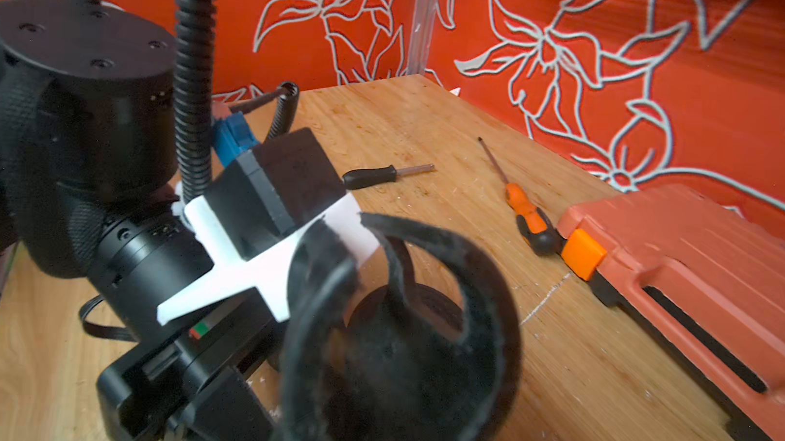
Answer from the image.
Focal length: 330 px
The left/right displacement of the orange toolbox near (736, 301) relative to the tool tip is 30 cm to the right.
